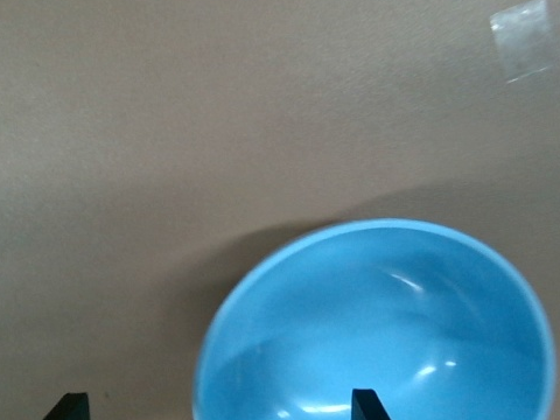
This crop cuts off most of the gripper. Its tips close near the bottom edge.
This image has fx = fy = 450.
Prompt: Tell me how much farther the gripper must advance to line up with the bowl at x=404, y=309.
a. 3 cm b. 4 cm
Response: b. 4 cm

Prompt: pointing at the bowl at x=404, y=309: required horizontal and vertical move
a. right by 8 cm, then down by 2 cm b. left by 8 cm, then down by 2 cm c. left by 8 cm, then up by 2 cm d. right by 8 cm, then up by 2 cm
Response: d. right by 8 cm, then up by 2 cm

